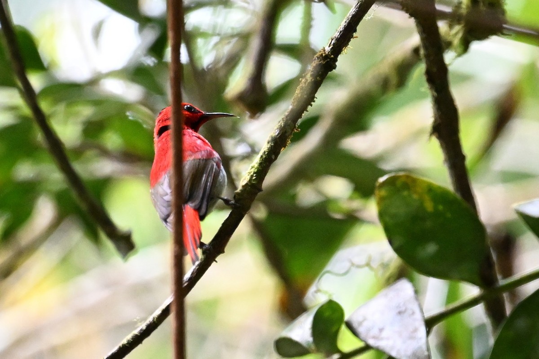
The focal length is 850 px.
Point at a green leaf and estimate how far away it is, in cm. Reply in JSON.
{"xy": [431, 228], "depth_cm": 43.1}
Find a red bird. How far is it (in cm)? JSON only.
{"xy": [194, 173], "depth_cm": 49.4}
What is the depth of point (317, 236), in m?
0.658
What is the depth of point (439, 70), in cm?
42.9
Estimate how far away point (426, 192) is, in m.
0.424
